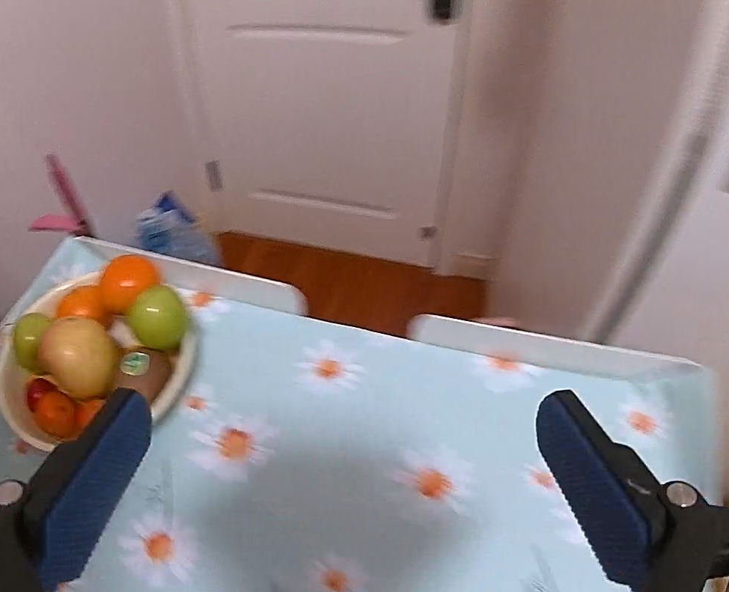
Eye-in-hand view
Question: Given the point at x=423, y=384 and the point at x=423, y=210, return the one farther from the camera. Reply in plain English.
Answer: I think the point at x=423, y=210.

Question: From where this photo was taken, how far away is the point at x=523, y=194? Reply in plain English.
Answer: It's roughly 1.04 m from the lens.

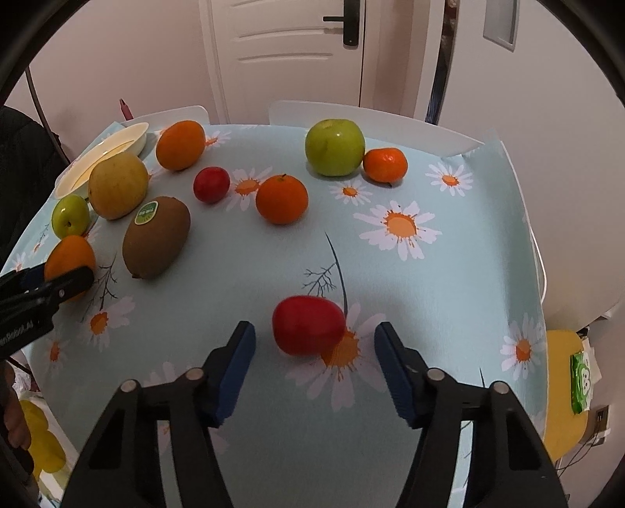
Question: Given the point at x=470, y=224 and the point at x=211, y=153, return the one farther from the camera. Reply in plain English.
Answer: I think the point at x=211, y=153.

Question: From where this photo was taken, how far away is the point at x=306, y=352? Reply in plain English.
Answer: It's roughly 0.11 m from the lens.

